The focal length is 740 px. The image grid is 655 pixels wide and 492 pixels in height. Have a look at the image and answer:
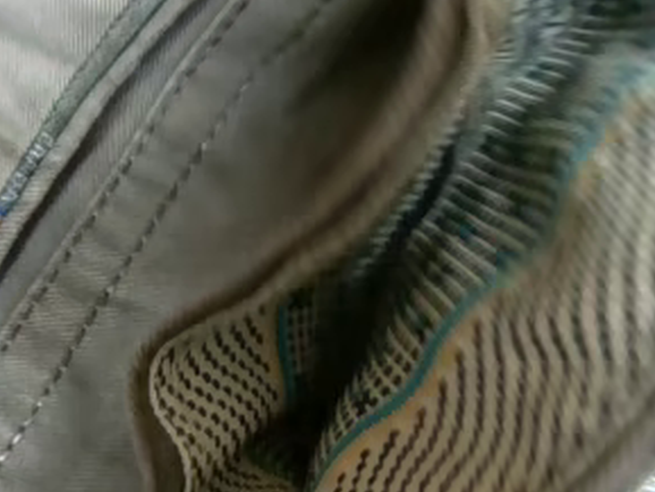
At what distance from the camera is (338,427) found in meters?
0.09

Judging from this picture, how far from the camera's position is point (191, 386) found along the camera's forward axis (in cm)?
8.8

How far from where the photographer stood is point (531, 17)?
0.317 ft

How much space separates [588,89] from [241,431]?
0.06m

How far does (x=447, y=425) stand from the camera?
8.4 centimetres

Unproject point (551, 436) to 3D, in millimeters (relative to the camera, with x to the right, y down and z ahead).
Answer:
(26, 22, 86)

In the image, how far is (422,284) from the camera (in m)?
0.09

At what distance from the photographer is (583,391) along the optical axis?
0.09 metres

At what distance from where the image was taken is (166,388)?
0.286 ft

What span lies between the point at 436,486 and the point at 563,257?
3.1cm

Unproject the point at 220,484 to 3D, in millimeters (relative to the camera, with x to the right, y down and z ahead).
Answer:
(-13, 29, 88)

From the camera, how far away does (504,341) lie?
0.284 ft

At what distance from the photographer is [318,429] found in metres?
0.10

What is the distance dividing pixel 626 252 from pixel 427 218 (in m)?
0.02

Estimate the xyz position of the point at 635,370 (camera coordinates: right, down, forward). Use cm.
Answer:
(3.7, 1.5, 8.9)

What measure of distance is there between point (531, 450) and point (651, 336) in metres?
0.02
